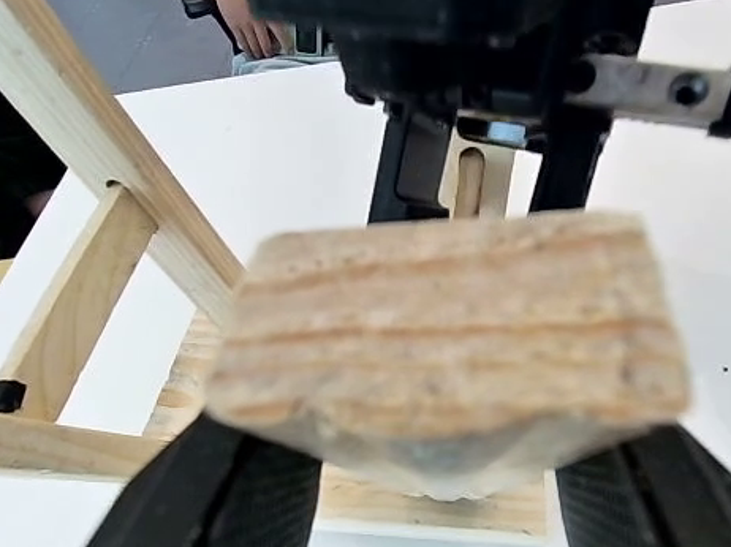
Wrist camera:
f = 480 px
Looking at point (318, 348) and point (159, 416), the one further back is point (159, 416).
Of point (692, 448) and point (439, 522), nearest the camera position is point (692, 448).
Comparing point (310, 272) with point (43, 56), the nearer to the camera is point (310, 272).
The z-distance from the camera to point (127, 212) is 184mm.
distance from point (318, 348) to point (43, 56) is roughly 131mm
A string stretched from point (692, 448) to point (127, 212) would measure 185mm.
